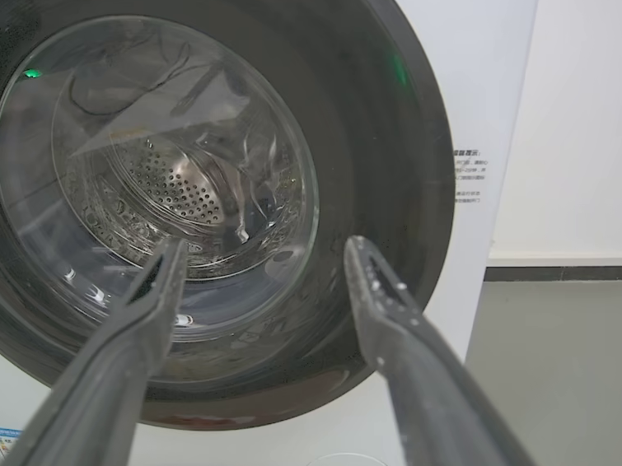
Query: dist the drum near (x=180, y=182) to the point at (x=278, y=459)?
[A] 37 cm
[B] 66 cm
Result: [A]
Query: Of the drum near (x=180, y=182) and the point at (x=373, y=208), which is a longer way from the camera?
[A] the drum near (x=180, y=182)
[B] the point at (x=373, y=208)
Result: [A]
Query: In this picture, how far from the camera is the point at (x=404, y=167)?
[A] 29 cm
[B] 17 cm
Result: [A]
Query: How far would I have to move to get from the point at (x=373, y=208) to the point at (x=152, y=101) in a straight line?
[A] 55 cm
[B] 35 cm
[C] 22 cm
Result: [C]
